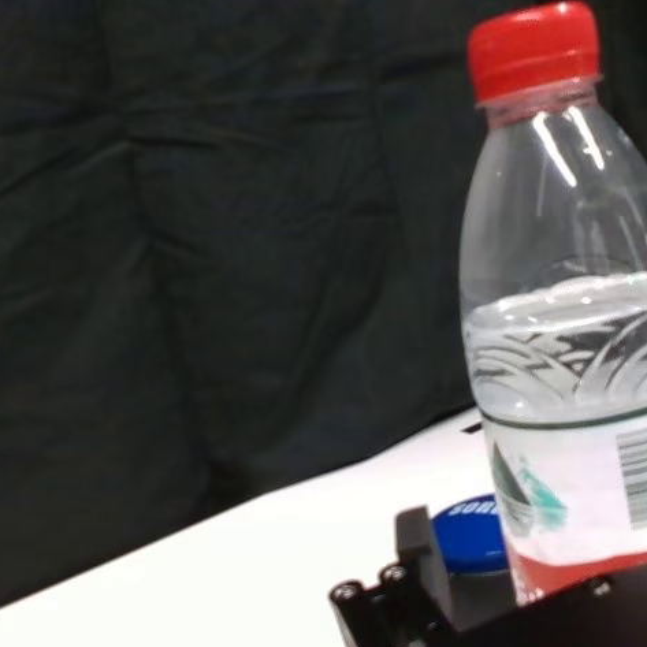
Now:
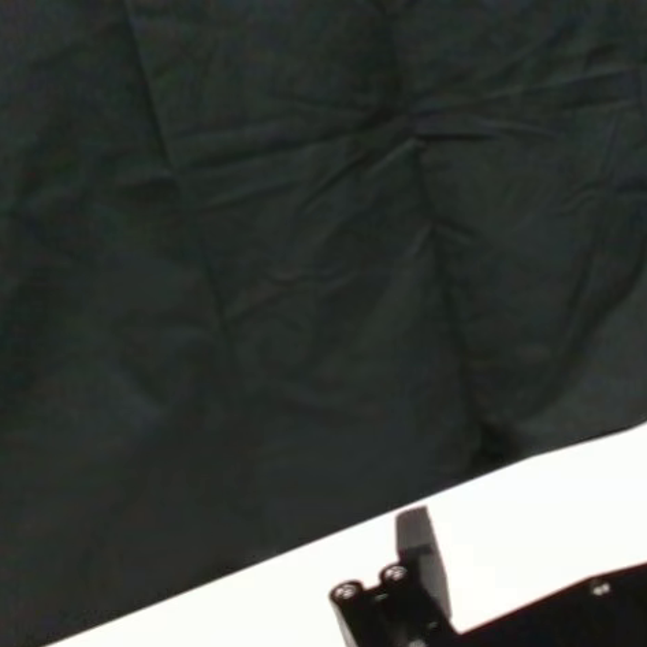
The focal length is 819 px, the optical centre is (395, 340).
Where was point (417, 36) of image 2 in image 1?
[129, 27]
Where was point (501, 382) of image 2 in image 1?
[230, 413]
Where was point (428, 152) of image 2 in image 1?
[144, 157]
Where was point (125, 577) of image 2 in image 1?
out of view
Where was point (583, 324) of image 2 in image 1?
[319, 351]
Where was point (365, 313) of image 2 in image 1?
[64, 338]
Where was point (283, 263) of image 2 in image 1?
out of view
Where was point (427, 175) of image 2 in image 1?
[143, 183]
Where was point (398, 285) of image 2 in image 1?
[107, 305]
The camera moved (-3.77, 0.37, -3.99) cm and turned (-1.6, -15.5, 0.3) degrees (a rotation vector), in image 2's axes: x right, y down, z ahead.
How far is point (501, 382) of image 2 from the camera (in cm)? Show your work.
Match in image 1: (230, 413)
Lens distortion: small
With the camera's turn undone = (230, 413) rotated by (1.6, 15.5, -0.3) degrees = (454, 389)
Disparity in x = 454 - 501 = -47 px
Pixels from centre = 454 - 395 = 59 px
Depth = (focal length * move right - pixels from centre * move ahead) / disparity = (819 * (-3.77) - 59 * (-3.99)) / (-47) = (-3087.63 - (-235.41)) / (-47) = -2852.22 / (-47) = 60.7 cm
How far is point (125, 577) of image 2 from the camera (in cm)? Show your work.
Match in image 1: out of view, so can't triangulate
Estimated depth ≈ 52.8 cm
